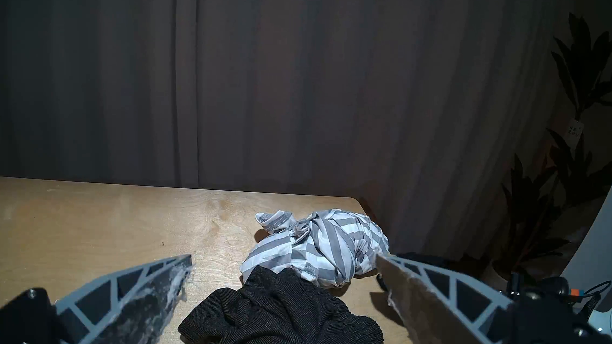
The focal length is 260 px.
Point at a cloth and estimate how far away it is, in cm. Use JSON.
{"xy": [329, 246], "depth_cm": 37.8}
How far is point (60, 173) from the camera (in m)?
0.983
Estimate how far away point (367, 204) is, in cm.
134.9
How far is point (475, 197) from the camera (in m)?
1.355
